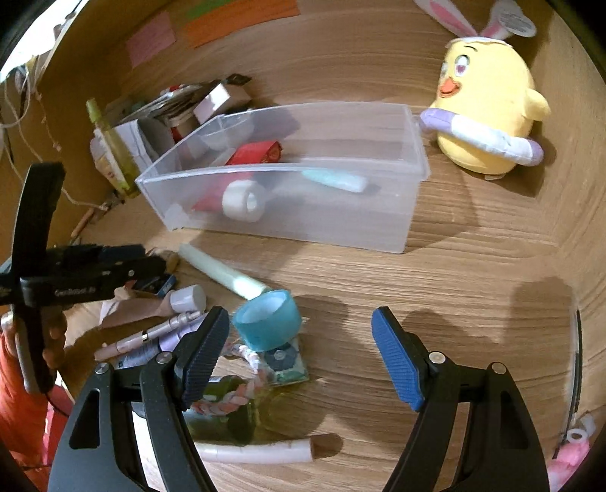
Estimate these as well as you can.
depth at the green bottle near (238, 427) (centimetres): 8.4
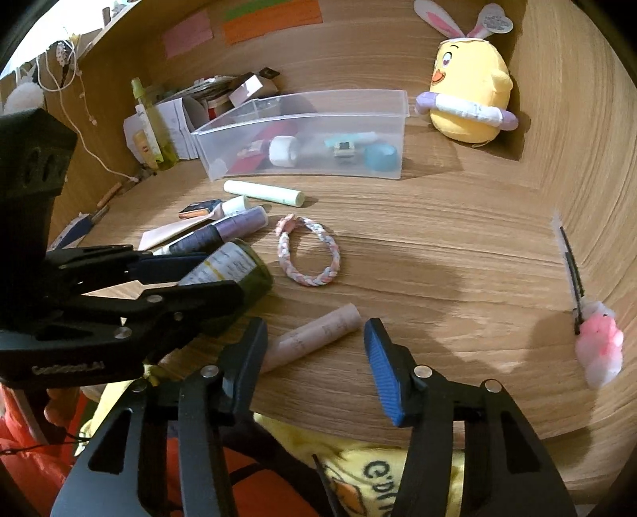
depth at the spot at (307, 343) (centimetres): 12.4
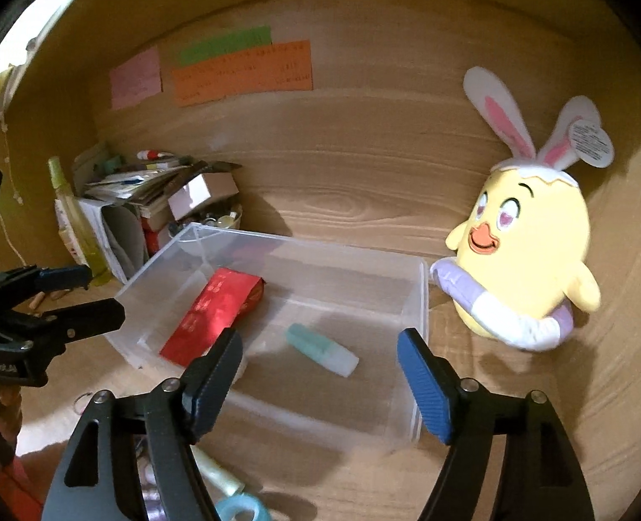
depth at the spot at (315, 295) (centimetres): 28.2
